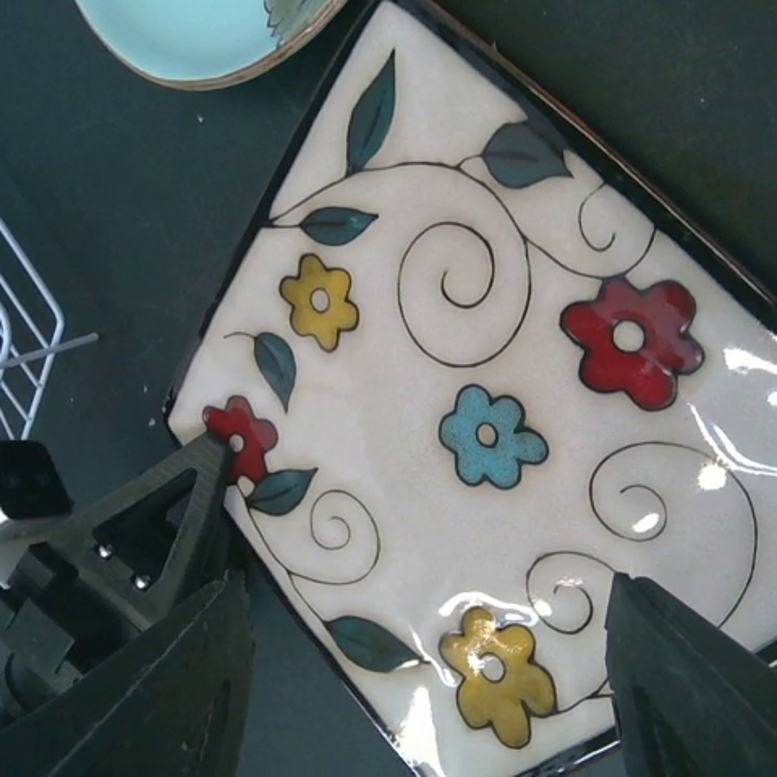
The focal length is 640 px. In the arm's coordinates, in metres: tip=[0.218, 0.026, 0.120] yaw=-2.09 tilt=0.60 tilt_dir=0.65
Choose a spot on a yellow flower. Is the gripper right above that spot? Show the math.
Yellow flower: at (494, 700)
Going straight down, the gripper lands at: (622, 438)
Offset right in the image ≈ -0.038 m
Offset up in the image ≈ -0.103 m
Image right, in the arm's axes = (cos(yaw), sin(yaw)) = (cos(-2.09), sin(-2.09)) = (-0.496, -0.868)
Image up, in the arm's axes = (-sin(yaw), cos(yaw)) = (0.868, -0.496)
Move = offset right * image right + offset up * image up = -0.038 * (-0.496, -0.868) + (-0.103) * (0.868, -0.496) = (-0.071, 0.084) m
Target = tip + move = (0.218, 0.026) + (-0.071, 0.084) = (0.147, 0.110) m
Length of the move = sqrt((-0.071)^2 + 0.084^2) = 0.110 m
Lined up (within 0.02 m)? 0.110 >= 0.02, so no
